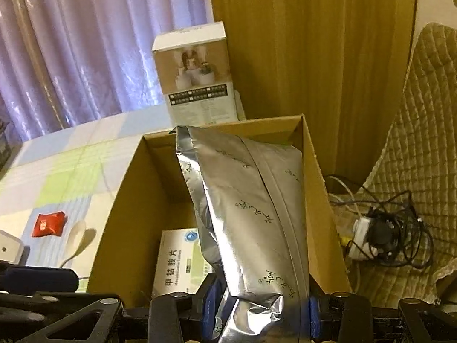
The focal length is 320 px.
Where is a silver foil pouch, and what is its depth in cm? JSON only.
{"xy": [252, 216], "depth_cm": 11.5}
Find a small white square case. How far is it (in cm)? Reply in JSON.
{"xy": [5, 248], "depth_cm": 40.3}
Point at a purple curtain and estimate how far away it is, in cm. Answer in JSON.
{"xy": [47, 16], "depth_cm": 108.5}
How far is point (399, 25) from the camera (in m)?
0.67
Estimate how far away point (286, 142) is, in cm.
40.7
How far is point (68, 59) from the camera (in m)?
1.27
